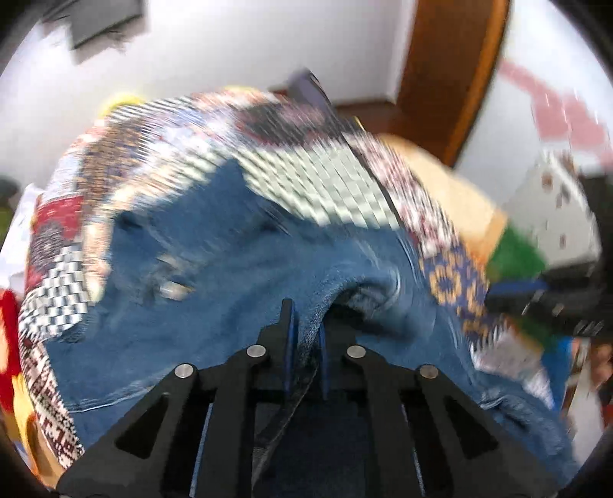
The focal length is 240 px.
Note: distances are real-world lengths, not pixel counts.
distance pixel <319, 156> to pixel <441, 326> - 29.3cm
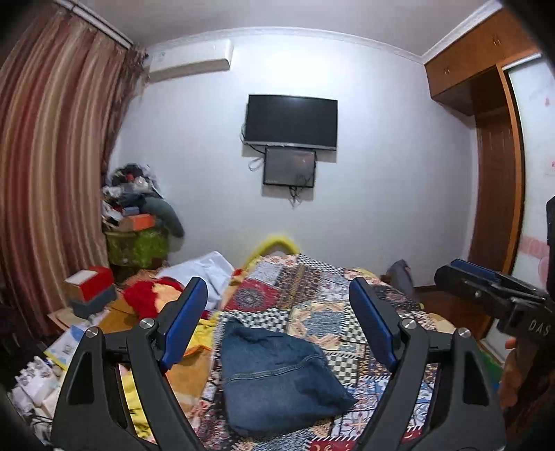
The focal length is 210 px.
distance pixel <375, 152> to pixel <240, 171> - 116.9cm
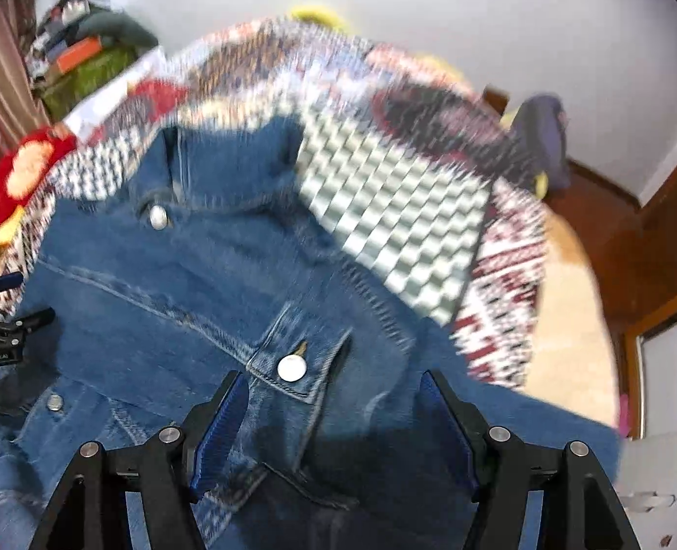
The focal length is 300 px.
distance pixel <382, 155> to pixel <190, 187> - 20.0cm
